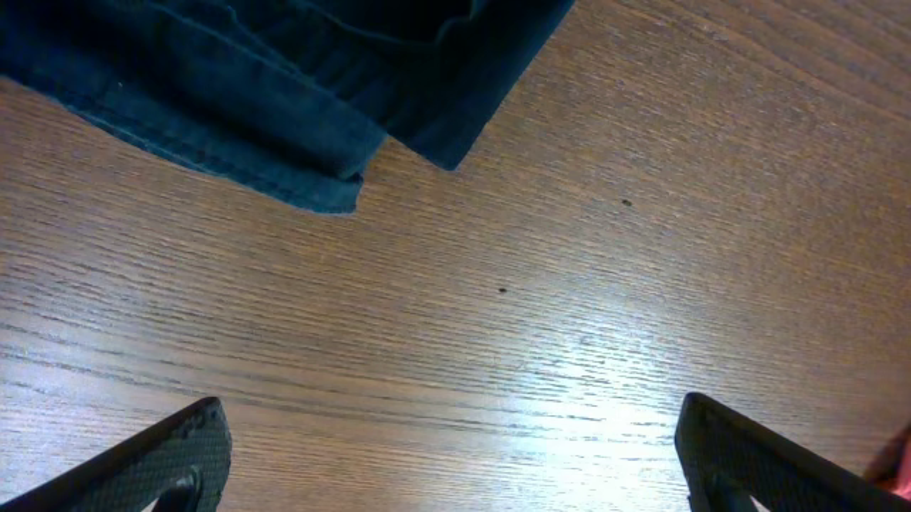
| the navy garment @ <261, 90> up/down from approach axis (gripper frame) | Up by 2.4 inches. |
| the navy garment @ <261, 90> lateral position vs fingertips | Left by 1.7 inches. |
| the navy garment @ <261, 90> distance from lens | 3.9 inches. |
